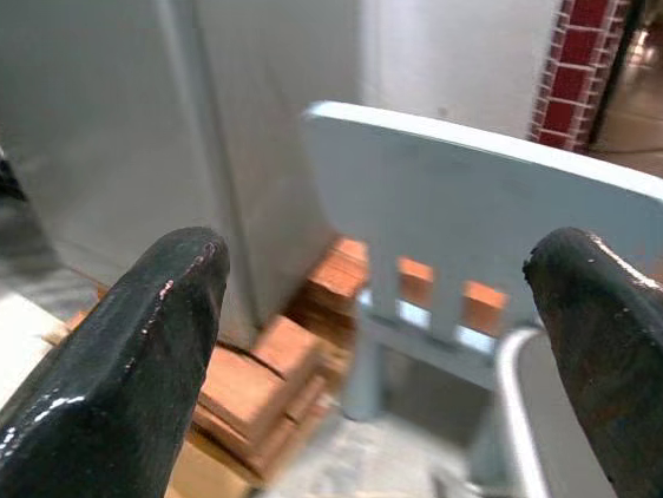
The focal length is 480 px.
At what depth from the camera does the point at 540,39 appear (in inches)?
24.97

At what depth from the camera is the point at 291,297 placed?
2.836 feet

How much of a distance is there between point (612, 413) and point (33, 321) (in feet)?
4.40

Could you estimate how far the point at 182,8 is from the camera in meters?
0.47

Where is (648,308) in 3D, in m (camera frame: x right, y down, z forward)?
(0.046, 0.009, 0.068)

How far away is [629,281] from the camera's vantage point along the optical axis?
0.07 m

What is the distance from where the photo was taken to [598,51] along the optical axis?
0.60 meters

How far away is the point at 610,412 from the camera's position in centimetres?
7.4

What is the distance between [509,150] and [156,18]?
359 millimetres

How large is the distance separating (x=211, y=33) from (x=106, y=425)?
52.5 cm

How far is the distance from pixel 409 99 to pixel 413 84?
1.14 inches

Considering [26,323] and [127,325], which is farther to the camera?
[26,323]

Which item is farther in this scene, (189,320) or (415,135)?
(415,135)

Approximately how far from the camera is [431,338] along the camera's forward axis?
680 mm

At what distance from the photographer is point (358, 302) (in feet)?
2.43

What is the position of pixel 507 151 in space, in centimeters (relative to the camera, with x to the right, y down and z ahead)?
(14.8, -8.2, 39.1)

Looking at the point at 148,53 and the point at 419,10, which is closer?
the point at 148,53

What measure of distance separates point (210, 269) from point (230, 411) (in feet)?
2.36

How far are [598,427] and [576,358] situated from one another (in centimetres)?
1.2

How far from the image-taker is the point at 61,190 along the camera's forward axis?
83.7 centimetres

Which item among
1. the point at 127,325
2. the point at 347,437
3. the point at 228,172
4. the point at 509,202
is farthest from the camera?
the point at 347,437

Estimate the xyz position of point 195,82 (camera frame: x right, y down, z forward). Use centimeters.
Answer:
(-14.9, -18.3, 51.1)

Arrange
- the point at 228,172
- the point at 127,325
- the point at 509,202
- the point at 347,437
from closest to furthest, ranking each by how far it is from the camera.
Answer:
1. the point at 127,325
2. the point at 509,202
3. the point at 228,172
4. the point at 347,437
